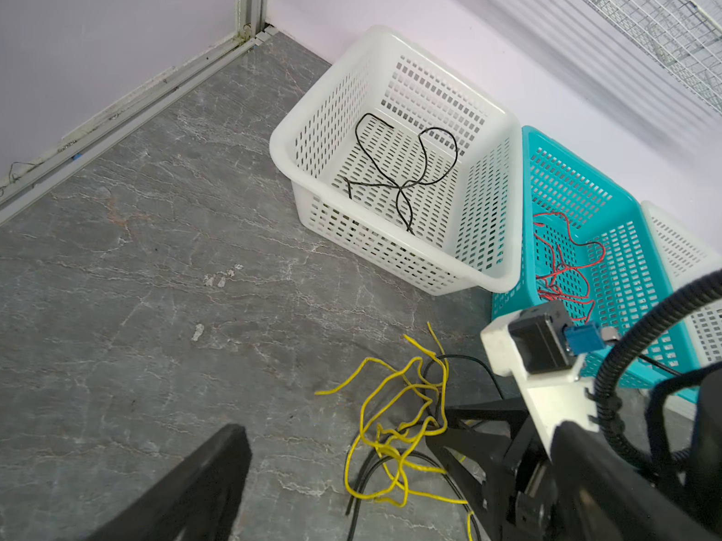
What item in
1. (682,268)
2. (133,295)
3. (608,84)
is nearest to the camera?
(133,295)

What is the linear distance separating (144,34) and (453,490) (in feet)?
1.936

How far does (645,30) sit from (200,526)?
20.27 inches

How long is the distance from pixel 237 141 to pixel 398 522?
41.4 cm

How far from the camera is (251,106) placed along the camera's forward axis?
0.433 m

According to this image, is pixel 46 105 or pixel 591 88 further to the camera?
pixel 591 88

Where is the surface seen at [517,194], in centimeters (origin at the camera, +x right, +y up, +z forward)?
(19.6, 8.9, 36.5)

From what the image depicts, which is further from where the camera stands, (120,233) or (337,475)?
(120,233)

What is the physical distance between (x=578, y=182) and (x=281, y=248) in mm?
506

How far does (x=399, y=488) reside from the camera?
0.275 metres

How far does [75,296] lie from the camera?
0.271 m

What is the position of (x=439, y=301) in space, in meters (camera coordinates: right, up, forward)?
(0.101, -0.037, 0.384)

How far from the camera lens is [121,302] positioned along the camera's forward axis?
278mm

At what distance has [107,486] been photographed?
0.225m

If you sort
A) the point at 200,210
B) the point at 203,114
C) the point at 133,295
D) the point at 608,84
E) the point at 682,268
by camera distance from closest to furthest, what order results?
the point at 133,295 → the point at 200,210 → the point at 203,114 → the point at 608,84 → the point at 682,268

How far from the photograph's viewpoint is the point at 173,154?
0.360m

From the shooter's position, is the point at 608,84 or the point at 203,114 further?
the point at 608,84

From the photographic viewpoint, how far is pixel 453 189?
49.1cm

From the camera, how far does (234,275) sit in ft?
1.045

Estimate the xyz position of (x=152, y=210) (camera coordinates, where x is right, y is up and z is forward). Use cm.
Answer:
(-19.9, 5.5, 32.3)

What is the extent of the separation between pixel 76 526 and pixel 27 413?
0.076m

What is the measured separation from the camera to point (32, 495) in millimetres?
215

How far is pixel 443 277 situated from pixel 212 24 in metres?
0.508
